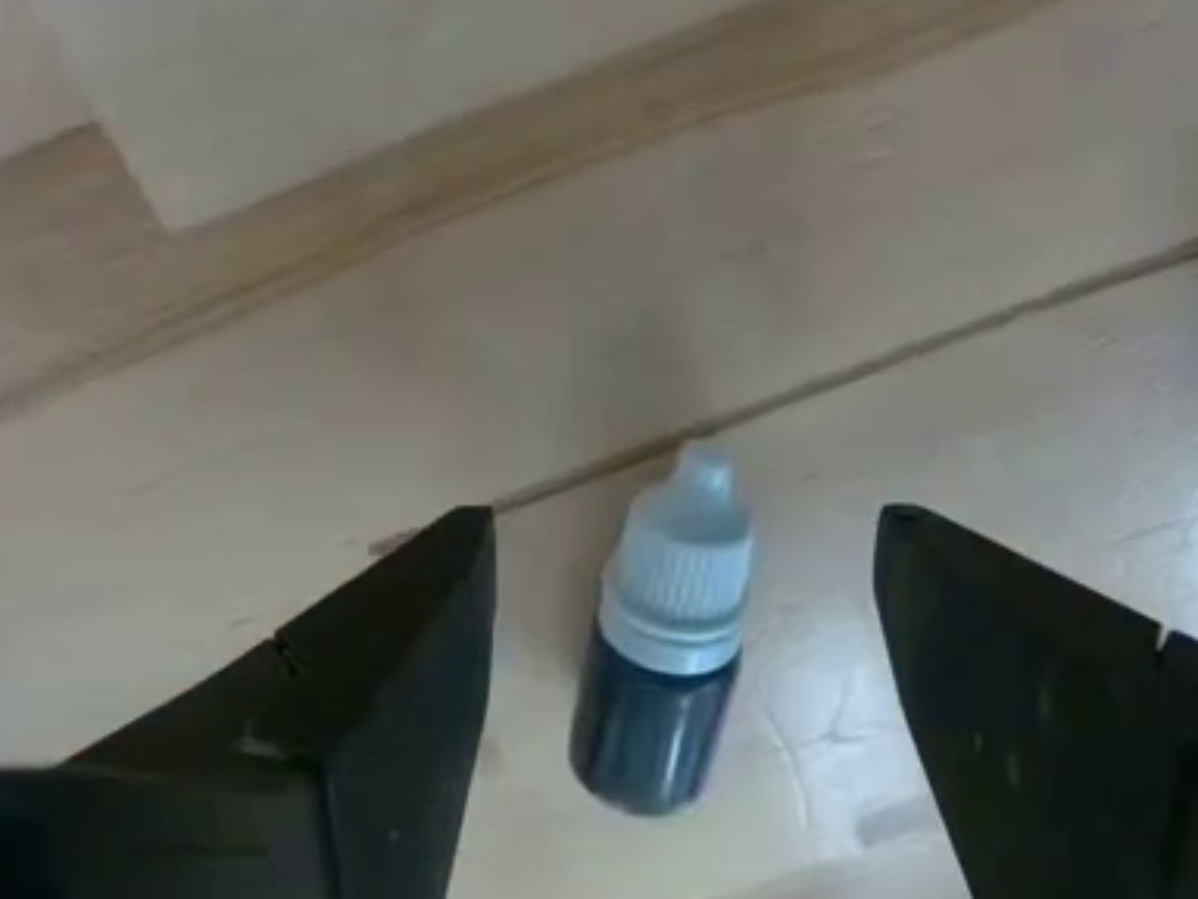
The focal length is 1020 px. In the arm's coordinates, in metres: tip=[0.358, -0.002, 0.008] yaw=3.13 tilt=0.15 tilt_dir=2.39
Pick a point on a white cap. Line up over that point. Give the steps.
White cap: pixel (675, 575)
Spot straight below the gripper: (699, 527)
Offset right in the picture: about -0.003 m
Offset up in the picture: about -0.005 m
Picture right, in the arm's axes = (cos(yaw), sin(yaw)) = (cos(3.13), sin(3.13)) = (-1.000, 0.012)
Picture up, in the arm's axes = (-sin(yaw), cos(yaw)) = (-0.012, -1.000)
Move = offset right * picture right + offset up * picture up = -0.003 * (-1.000, 0.012) + (-0.005) * (-0.012, -1.000) = (0.003, 0.005) m
New position = tip + move = (0.358, -0.002) + (0.003, 0.005) = (0.361, 0.003) m
Length of the move = sqrt(0.003^2 + 0.005^2) = 0.006 m
Lined up to begin with (within 0.02 m)? 0.006 < 0.02, so yes
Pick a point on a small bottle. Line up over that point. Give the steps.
Small bottle: pixel (662, 660)
Spot straight below the gripper: (699, 527)
Offset right in the picture: about -0.005 m
Offset up in the picture: about -0.016 m
Picture right, in the arm's axes = (cos(yaw), sin(yaw)) = (cos(3.13), sin(3.13)) = (-1.000, 0.012)
Picture up, in the arm's axes = (-sin(yaw), cos(yaw)) = (-0.012, -1.000)
Move = offset right * picture right + offset up * picture up = -0.005 * (-1.000, 0.012) + (-0.016) * (-0.012, -1.000) = (0.005, 0.016) m
New position = tip + move = (0.358, -0.002) + (0.005, 0.016) = (0.363, 0.014) m
Length of the move = sqrt(0.005^2 + 0.016^2) = 0.017 m
Lined up to begin with (within 0.02 m)? 0.017 < 0.02, so yes
